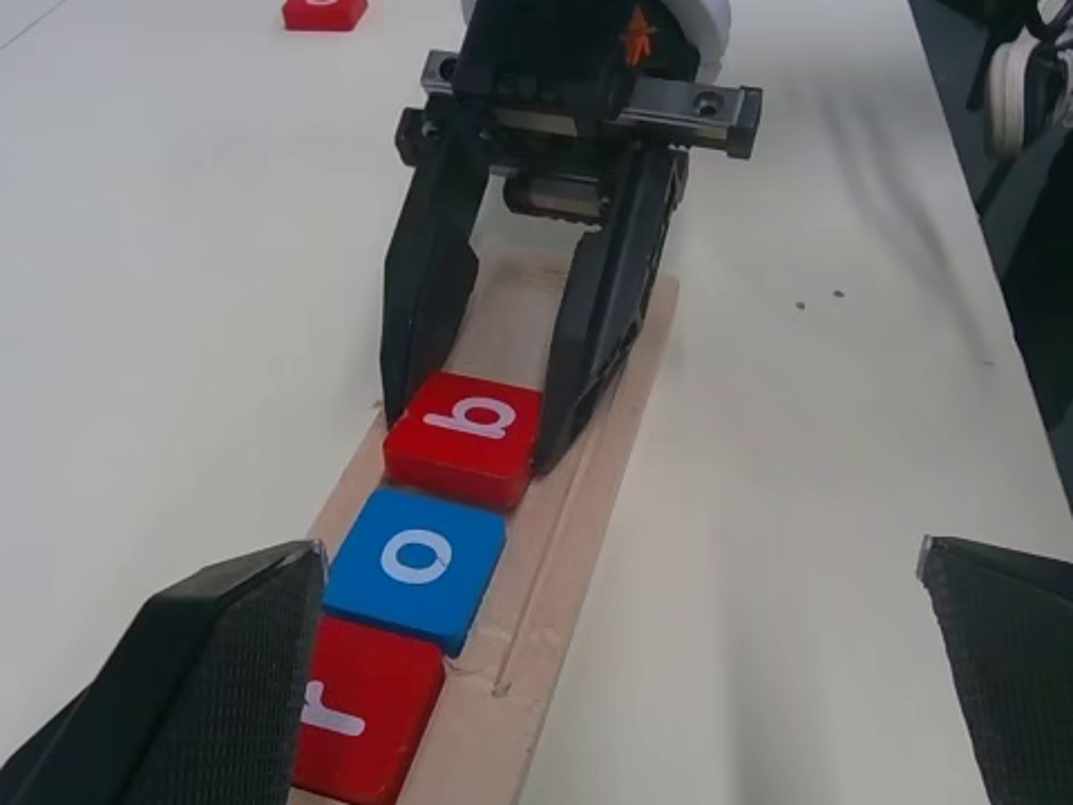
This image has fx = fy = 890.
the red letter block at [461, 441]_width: 0.031 m
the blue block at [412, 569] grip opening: 0.031 m
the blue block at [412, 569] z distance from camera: 0.174 m
